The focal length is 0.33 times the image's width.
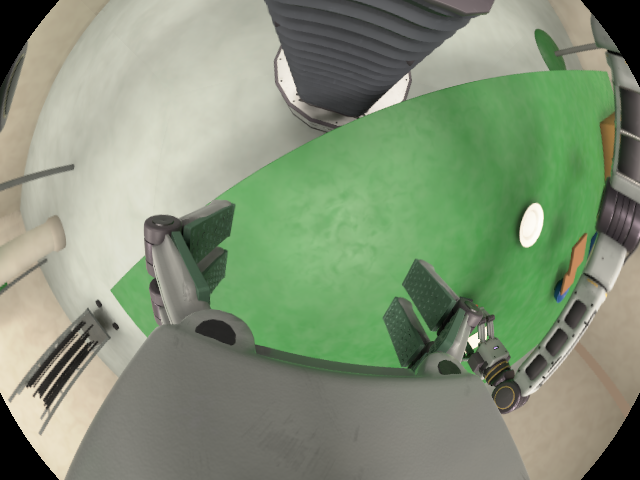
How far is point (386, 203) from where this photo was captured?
0.359 m

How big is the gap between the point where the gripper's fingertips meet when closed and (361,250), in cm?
27.4

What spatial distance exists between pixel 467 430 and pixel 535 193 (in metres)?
0.633

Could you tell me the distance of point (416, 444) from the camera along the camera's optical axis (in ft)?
0.068

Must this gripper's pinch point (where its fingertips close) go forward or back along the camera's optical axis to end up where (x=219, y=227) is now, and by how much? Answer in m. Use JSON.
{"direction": "back", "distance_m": 0.028}

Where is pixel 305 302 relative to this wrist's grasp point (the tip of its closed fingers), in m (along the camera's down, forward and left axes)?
(0.113, 0.305, 0.029)

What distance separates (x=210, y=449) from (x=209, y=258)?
105 mm

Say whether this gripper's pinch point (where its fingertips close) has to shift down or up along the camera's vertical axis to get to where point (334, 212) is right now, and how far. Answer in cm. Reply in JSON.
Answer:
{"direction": "up", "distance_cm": 6.5}

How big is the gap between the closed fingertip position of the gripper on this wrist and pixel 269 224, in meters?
0.264

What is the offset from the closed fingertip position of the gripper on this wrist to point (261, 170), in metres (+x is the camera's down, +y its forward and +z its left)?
(-0.135, 0.210, 0.097)

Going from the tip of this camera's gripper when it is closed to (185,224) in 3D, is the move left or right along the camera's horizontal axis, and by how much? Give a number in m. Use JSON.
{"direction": "left", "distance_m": 0.054}

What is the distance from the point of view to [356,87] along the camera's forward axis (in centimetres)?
44.0

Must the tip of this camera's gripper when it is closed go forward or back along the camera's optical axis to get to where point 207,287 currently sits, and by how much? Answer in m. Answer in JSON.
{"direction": "back", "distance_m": 0.081}

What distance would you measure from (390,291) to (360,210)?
188 millimetres

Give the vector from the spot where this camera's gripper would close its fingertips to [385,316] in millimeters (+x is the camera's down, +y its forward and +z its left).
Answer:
(36, 11, -47)

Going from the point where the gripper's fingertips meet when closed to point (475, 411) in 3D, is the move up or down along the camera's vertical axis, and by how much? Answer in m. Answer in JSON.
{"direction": "down", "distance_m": 0.019}

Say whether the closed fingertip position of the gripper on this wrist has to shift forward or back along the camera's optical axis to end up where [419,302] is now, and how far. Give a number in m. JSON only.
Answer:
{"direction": "back", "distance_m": 0.021}

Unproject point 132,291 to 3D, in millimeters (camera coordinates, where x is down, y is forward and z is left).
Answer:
(150, 440, 546)

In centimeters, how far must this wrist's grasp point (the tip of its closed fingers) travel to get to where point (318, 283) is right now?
29.6

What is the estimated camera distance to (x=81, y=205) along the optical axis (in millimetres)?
1090
